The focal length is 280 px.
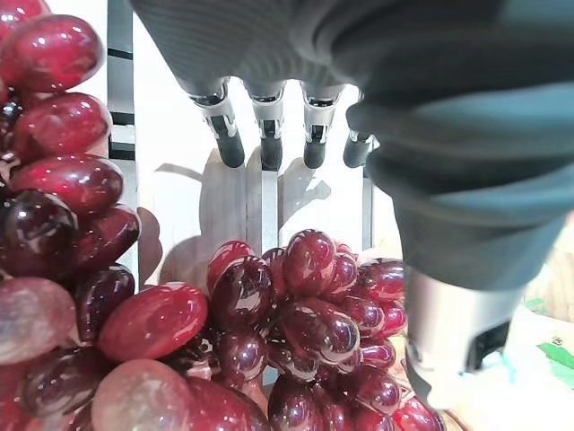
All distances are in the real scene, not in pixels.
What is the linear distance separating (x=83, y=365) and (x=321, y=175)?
148 millimetres

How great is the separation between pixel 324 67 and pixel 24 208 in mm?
87

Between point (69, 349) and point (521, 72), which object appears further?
point (69, 349)

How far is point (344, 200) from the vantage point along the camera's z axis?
7.44 inches

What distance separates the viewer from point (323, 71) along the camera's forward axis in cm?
7.4

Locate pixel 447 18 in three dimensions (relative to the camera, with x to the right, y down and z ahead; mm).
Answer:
(21, -29, 38)

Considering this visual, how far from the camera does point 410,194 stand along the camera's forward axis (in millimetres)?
56

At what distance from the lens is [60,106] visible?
0.295ft

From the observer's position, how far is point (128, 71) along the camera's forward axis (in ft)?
0.45

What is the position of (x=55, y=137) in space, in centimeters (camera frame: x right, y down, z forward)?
(-7.5, -3.0, 8.9)

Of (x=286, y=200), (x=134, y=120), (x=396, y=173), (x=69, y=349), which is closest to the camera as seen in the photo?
(x=396, y=173)

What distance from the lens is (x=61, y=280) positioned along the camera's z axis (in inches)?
3.36

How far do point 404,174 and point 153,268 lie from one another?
0.440ft

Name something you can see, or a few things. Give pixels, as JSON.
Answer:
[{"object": "grapes", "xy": [304, 313]}]

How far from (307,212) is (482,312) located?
12.6cm

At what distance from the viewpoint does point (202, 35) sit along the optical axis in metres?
0.07

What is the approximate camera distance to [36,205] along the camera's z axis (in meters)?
0.08

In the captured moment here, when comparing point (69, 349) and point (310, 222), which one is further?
point (310, 222)
